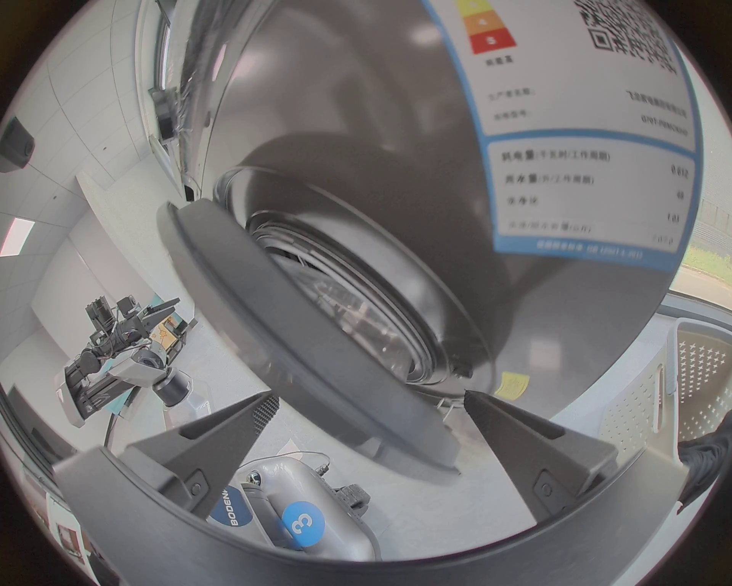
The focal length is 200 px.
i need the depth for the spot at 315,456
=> 55.0 cm
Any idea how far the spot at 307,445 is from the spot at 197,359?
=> 161.8 cm
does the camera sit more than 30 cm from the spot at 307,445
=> yes
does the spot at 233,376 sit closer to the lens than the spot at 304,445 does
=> no
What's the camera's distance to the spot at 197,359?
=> 145.3 cm
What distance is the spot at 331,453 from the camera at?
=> 54.4 cm
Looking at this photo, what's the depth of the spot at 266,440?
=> 65.8 cm
